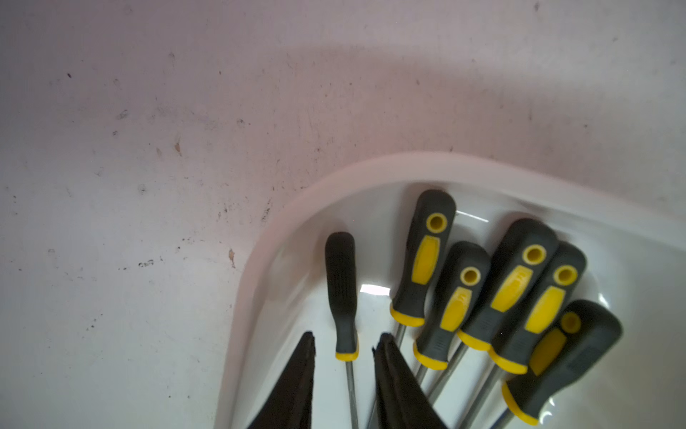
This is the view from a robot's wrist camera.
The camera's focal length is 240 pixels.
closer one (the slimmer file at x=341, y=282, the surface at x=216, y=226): the slimmer file at x=341, y=282
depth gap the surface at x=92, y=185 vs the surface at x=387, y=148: 3.1 cm
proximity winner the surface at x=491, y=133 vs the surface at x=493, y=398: the surface at x=491, y=133
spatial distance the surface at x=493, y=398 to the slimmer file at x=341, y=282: 10.7 cm
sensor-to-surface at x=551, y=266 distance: 9.9 cm
